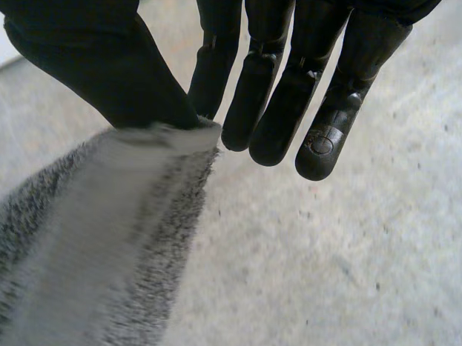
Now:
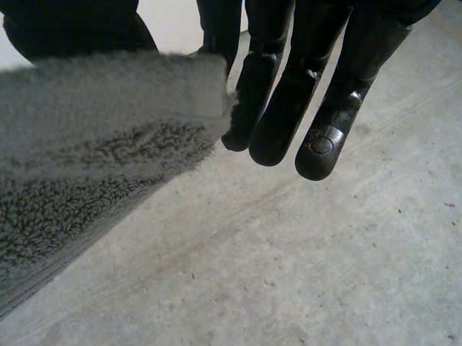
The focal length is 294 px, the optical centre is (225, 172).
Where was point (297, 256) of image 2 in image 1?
[333, 184]
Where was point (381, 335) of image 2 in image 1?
[432, 259]
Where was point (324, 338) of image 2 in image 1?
[370, 267]
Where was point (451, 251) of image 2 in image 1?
out of view
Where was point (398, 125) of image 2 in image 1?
[440, 33]
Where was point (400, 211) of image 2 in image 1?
[446, 128]
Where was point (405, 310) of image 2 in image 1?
[457, 232]
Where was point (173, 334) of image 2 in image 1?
[204, 274]
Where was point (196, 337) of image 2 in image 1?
[229, 275]
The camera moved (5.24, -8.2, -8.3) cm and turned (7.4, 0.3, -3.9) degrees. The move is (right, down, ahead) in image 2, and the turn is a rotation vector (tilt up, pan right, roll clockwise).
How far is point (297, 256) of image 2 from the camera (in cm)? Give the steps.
In image 1: (333, 184)
Lens distortion: small
With the camera's turn undone = (333, 184) rotated by (-7.4, -0.3, 3.9) degrees = (331, 230)
Disparity in x = 331 − 297 = 34 px
Pixels from centre = 331 − 225 = 106 px
Depth = (focal length × move right − pixels from centre × move ahead) ÷ disparity = (294 × 5.24 − 106 × (-8.3)) ÷ 34 = (1540.56 − (-879.8)) ÷ 34 = 2420.36 ÷ 34 = 71.2 cm
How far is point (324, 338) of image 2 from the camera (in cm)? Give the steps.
In image 1: (370, 267)
Lens distortion: small
With the camera's turn undone = (370, 267) rotated by (-7.4, -0.3, 3.9) degrees = (367, 321)
Disparity in x = 367 − 324 = 43 px
Pixels from centre = 367 − 225 = 142 px
Depth = (focal length × move right − pixels from centre × move ahead) ÷ disparity = (294 × 5.24 − 142 × (-8.3)) ÷ 43 = (1540.56 − (-1178.6)) ÷ 43 = 2719.16 ÷ 43 = 63.2 cm
